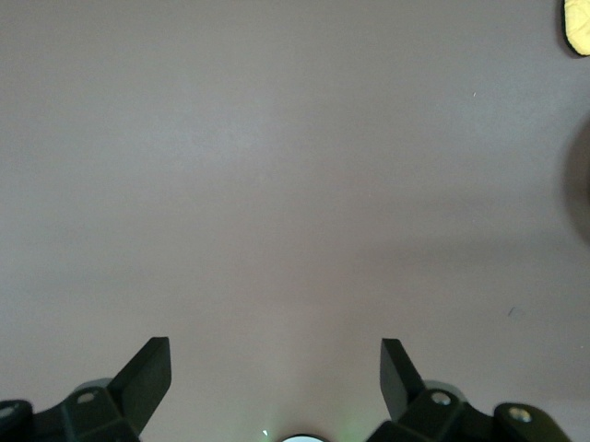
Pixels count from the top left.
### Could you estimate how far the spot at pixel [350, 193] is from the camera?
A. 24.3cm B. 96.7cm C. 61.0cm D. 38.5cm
C

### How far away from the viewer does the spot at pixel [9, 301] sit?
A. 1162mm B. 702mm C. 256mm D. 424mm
B

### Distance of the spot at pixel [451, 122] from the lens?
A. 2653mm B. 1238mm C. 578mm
C

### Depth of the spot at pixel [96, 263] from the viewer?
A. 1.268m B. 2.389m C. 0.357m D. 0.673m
D

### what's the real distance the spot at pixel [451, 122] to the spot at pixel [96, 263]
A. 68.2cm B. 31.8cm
A

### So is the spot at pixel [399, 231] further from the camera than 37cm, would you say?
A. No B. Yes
B

